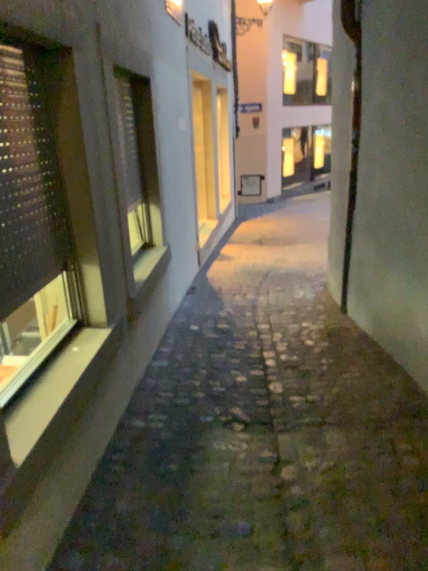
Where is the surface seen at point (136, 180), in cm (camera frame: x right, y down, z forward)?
(-46, -59, 280)

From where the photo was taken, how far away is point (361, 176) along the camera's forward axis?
131 inches

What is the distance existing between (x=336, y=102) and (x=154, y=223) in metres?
1.71

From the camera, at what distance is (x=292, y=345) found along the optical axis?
3.31 metres

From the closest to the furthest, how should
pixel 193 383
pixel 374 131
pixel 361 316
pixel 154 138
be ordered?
pixel 193 383 → pixel 374 131 → pixel 154 138 → pixel 361 316

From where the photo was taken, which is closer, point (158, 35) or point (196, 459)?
point (196, 459)

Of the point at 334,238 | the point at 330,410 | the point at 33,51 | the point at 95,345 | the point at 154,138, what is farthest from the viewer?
the point at 334,238

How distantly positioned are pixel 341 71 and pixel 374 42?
71 centimetres

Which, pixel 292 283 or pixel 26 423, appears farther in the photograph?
pixel 292 283

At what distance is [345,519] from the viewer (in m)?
1.71

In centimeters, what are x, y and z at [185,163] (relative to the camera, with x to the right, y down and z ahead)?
(-27, -111, 444)

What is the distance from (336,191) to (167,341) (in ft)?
5.85

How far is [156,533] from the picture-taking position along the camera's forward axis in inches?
65.5

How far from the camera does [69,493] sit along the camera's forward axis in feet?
5.52

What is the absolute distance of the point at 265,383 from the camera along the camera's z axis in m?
2.76

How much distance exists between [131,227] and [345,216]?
1.83m

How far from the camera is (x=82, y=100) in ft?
6.16

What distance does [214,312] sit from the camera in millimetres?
4012

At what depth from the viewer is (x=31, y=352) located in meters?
1.76

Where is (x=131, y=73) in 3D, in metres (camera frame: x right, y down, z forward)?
(-0.47, -1.19, 2.69)

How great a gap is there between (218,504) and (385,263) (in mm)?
1862

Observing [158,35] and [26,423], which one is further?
[158,35]

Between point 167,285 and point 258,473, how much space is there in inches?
76.2
